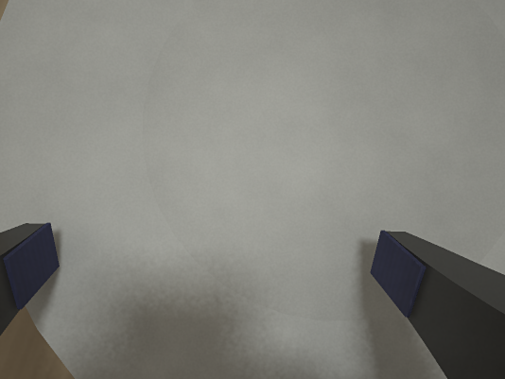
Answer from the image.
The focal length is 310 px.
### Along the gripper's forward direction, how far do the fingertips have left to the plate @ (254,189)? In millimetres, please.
About 19 millimetres along the axis.

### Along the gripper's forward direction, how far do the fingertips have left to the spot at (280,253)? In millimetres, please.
About 9 millimetres along the axis.

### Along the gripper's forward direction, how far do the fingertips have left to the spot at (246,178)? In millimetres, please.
About 21 millimetres along the axis.

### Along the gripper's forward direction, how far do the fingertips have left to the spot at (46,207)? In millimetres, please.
About 10 millimetres along the axis.

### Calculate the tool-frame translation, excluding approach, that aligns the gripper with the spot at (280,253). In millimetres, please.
Needs 23 millimetres right and 7 millimetres down to point at the spot at (280,253).

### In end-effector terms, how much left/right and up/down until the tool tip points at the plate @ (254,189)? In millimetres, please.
Shift 14 millimetres right and 13 millimetres up.

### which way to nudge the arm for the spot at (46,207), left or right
Hmm, left.

